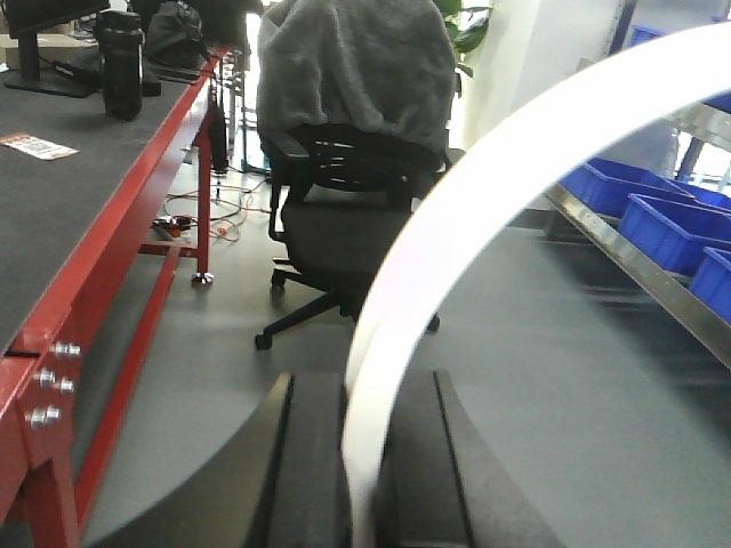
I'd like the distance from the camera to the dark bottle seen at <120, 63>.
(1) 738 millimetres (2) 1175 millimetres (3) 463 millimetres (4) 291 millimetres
(2)
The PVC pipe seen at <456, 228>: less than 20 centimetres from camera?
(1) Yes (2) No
(1)
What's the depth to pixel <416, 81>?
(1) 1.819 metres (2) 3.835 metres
(1)
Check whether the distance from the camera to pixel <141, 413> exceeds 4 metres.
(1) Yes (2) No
(2)
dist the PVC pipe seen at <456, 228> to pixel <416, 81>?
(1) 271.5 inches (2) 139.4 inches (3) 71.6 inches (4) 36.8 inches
(3)
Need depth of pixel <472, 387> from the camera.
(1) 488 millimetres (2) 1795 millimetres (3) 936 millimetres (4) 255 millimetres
(2)
